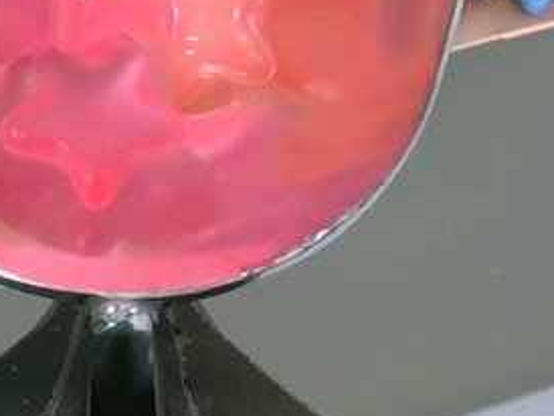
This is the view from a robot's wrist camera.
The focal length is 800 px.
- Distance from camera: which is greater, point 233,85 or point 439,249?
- point 439,249
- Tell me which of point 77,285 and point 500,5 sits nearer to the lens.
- point 77,285
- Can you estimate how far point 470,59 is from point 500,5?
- 0.053 metres
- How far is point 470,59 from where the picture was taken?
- 0.363 metres
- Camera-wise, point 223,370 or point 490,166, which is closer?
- point 223,370
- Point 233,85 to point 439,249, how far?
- 0.332 metres
